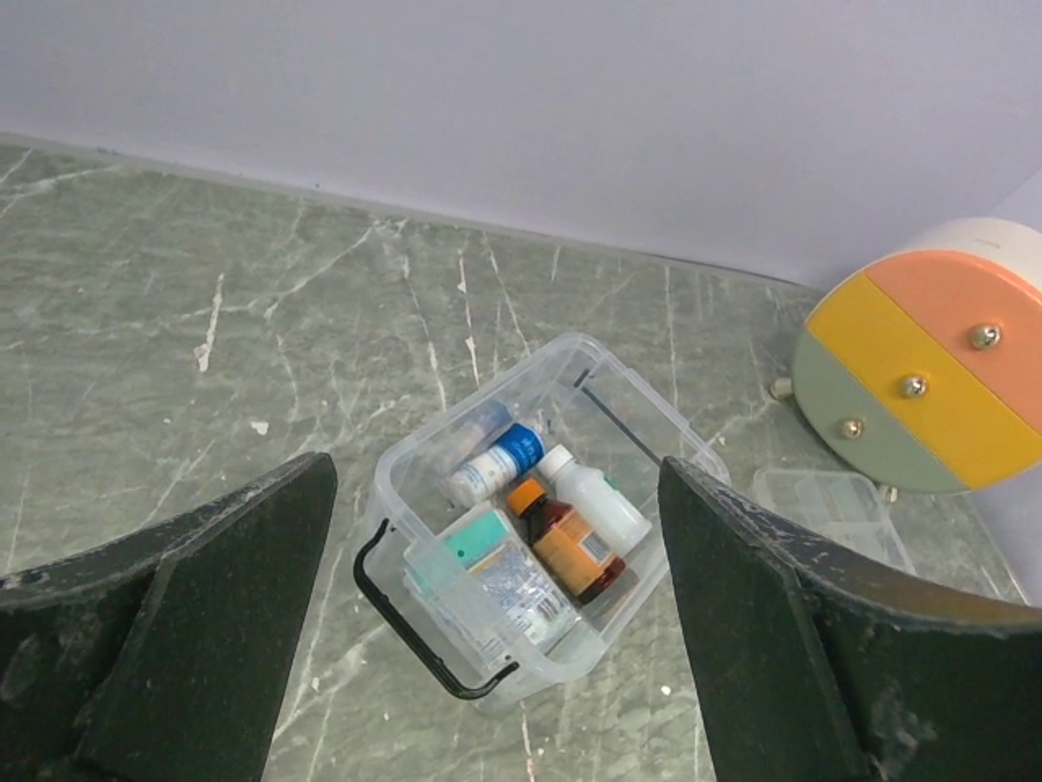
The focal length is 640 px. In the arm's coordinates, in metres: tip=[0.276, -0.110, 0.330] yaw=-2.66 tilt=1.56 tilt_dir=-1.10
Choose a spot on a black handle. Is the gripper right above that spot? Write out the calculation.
Black handle: pixel (468, 693)
Spot straight below the gripper: (324, 736)
Error right in the image ~ 0.066 m
Error up in the image ~ 0.015 m
Image right, in the arm's axes = (cos(yaw), sin(yaw)) = (cos(-2.66), sin(-2.66)) = (-0.886, -0.463)
Image up, in the arm's axes = (-sin(yaw), cos(yaw)) = (0.463, -0.886)
Move = error right * image right + error up * image up = 0.066 * (-0.886, -0.463) + 0.015 * (0.463, -0.886) = (-0.052, -0.044) m
Target = tip + move = (0.276, -0.110) + (-0.052, -0.044) = (0.224, -0.154) m
Distance to move = sqrt((-0.052)**2 + (-0.044)**2) = 0.068 m
Lined up (within 0.02 m)? 0.068 >= 0.02, so no
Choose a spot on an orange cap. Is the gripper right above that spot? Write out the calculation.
Orange cap: pixel (518, 500)
Spot straight below the gripper: (324, 736)
Error right in the image ~ 0.109 m
Error up in the image ~ 0.166 m
Image right, in the arm's axes = (cos(yaw), sin(yaw)) = (cos(-2.66), sin(-2.66)) = (-0.886, -0.463)
Image up, in the arm's axes = (-sin(yaw), cos(yaw)) = (0.463, -0.886)
Move = error right * image right + error up * image up = 0.109 * (-0.886, -0.463) + 0.166 * (0.463, -0.886) = (-0.020, -0.198) m
Target = tip + move = (0.276, -0.110) + (-0.020, -0.198) = (0.256, -0.308) m
Distance to move = sqrt((-0.020)**2 + (-0.198)**2) = 0.199 m
Lined up (within 0.02 m)? 0.199 >= 0.02, so no
